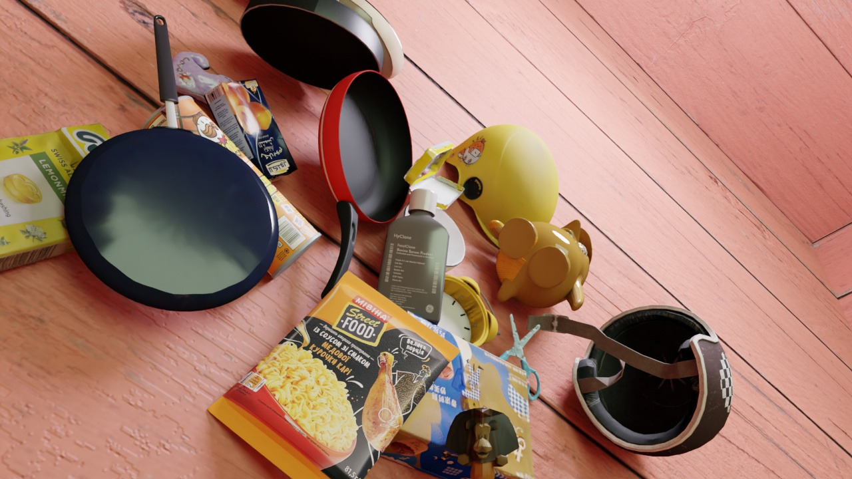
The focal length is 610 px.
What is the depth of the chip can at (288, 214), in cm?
69.8
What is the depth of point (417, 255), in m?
0.766
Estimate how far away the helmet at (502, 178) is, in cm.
110.1
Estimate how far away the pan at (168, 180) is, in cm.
62.6
